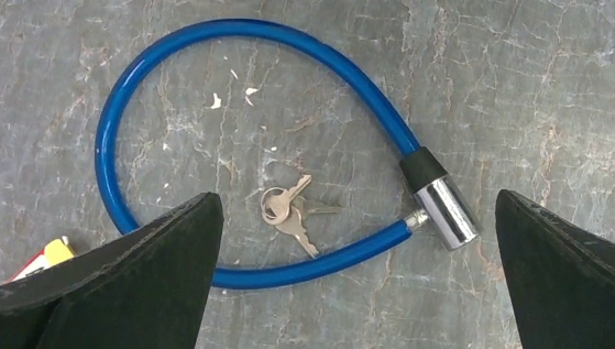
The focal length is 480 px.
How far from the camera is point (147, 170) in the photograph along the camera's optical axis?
1.106 feet

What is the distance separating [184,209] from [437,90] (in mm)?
207

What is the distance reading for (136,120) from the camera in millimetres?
342

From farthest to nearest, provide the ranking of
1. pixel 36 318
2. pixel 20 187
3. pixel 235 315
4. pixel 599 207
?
pixel 20 187
pixel 235 315
pixel 599 207
pixel 36 318

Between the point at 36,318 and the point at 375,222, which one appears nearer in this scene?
the point at 36,318

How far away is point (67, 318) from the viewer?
7.7 cm

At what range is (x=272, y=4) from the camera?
1.057 ft

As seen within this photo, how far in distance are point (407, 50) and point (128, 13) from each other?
7.94 inches

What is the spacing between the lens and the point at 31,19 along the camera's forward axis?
1.209 ft

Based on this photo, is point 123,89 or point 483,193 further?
point 123,89

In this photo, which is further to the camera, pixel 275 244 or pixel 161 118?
pixel 161 118

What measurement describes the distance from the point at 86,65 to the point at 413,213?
0.832 feet

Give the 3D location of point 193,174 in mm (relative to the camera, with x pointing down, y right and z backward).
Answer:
(-1, -75, -329)

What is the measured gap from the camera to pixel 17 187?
1.187 feet

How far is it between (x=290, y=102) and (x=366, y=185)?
7.4 cm

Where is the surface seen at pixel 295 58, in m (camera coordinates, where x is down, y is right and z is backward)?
(-0.077, -0.007, -0.316)

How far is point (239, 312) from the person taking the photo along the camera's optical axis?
0.315 m

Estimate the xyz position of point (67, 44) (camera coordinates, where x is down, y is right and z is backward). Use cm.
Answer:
(-9.5, -17.2, -35.9)

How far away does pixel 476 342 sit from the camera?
278 mm

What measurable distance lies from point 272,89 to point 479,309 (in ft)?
0.623

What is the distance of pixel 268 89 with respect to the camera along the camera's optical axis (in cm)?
31.9

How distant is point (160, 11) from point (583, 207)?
309mm

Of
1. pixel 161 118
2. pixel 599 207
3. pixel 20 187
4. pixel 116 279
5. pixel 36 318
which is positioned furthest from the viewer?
pixel 20 187
